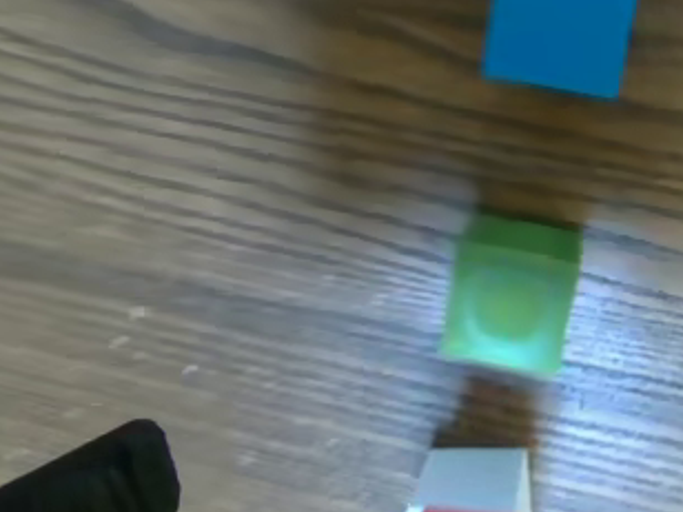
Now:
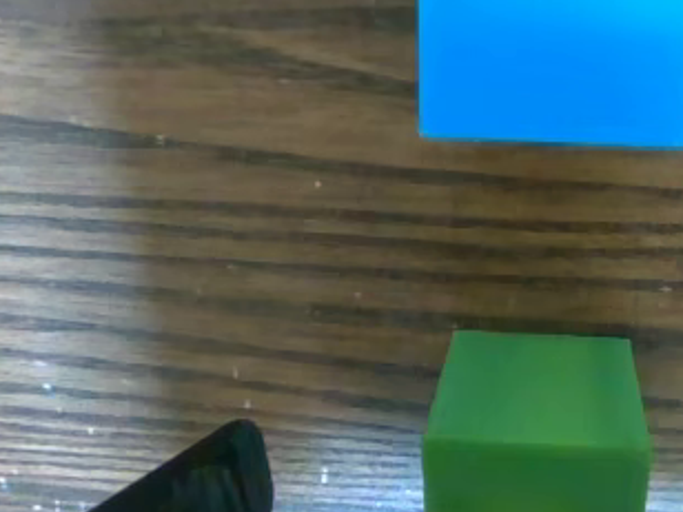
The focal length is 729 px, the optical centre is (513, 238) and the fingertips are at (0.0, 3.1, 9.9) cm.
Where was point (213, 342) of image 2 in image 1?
[329, 203]
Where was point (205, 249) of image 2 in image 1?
[336, 140]
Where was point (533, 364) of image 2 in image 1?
[521, 230]
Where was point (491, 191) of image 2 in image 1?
[511, 128]
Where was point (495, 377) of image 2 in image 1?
[498, 231]
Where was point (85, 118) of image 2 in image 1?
[283, 52]
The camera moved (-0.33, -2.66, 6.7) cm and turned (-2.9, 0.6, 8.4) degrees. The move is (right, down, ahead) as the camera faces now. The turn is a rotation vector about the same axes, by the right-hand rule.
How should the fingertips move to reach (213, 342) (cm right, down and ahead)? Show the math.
In image 1: (329, 203)
Lens distortion: small
Without the rotation = (329, 203) rotated by (2.9, -0.6, -8.4) degrees = (314, 194)
Disparity in y = 194 − 342 = -148 px
Pixels from centre = 194 − 238 = -44 px
Depth = (focal length × move down − pixels from centre × move ahead) ÷ disparity = (729 × (-2.66) − (-44) × 6.7) ÷ (-148) = (-1939.14 − (-294.8)) ÷ (-148) = -1644.34 ÷ (-148) = 11.1 cm
Right of the camera = (x − centre x) × depth ÷ focal length = (213 − 513) × 11.1 ÷ 729 = -4.6 cm
Down from the camera = (y − centre y) × depth ÷ focal length = (342 − 238) × 11.1 ÷ 729 = 1.6 cm
From the fingertips = (right, down, depth) − fingertips = (-4.6, 1.6, 11.1) − (0.0, 3.1, 9.9) = (-4.6, -1.5, 1.2) cm
Would the fingertips close on that exact spot? no
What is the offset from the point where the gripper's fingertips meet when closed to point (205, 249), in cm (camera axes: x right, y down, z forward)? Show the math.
In image 1: (336, 140)
Lens distortion: small
Without the rotation = (336, 140) rotated by (2.9, -0.6, -8.4) degrees = (311, 130)
Disparity in y = 130 − 249 = -119 px
Pixels from centre = 130 − 238 = -108 px
Depth = (focal length × move down − pixels from centre × move ahead) ÷ disparity = (729 × (-2.66) − (-108) × 6.7) ÷ (-119) = (-1939.14 − (-723.6)) ÷ (-119) = -1215.54 ÷ (-119) = 10.2 cm
Right of the camera = (x − centre x) × depth ÷ focal length = (205 − 513) × 10.2 ÷ 729 = -4.3 cm
Down from the camera = (y − centre y) × depth ÷ focal length = (249 − 238) × 10.2 ÷ 729 = 0.2 cm
From the fingertips = (right, down, depth) − fingertips = (-4.3, 0.2, 10.2) − (0.0, 3.1, 9.9) = (-4.3, -2.9, 0.3) cm
Would the fingertips close on that exact spot? no
